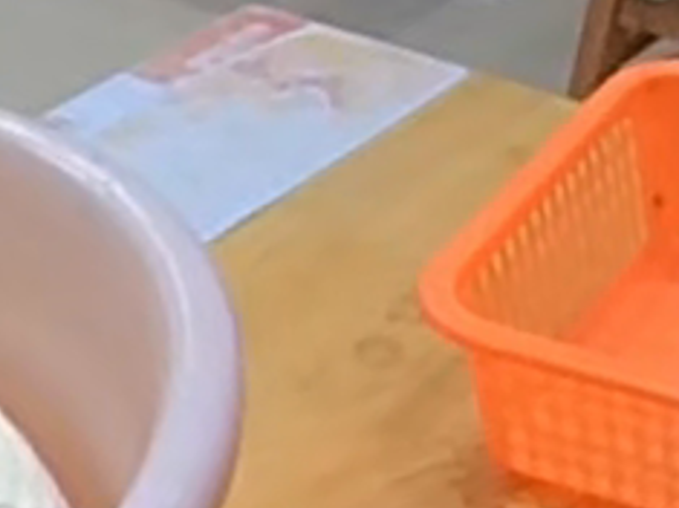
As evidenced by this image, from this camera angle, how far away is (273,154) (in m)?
0.852

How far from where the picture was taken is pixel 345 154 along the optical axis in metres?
0.849

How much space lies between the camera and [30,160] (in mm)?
585

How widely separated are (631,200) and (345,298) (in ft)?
0.380

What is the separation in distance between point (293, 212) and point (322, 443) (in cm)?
15.5

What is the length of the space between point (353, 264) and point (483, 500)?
0.499ft

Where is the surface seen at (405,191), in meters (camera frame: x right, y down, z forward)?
(0.027, -0.025, 0.817)

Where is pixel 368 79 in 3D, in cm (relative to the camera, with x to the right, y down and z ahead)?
(1.3, -7.9, 91.6)

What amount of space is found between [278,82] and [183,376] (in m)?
0.424

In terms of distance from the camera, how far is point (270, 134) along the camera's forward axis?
0.866m

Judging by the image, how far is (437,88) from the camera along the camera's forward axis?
0.895 meters

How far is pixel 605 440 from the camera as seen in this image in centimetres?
61.6

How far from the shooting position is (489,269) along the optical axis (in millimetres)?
667

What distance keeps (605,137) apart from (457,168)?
0.345ft

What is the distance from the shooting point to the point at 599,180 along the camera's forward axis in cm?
73.9

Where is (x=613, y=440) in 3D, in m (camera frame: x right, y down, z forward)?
(0.085, 0.058, 0.613)

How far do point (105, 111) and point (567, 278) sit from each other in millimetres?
269

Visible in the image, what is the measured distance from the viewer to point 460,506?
2.125 feet
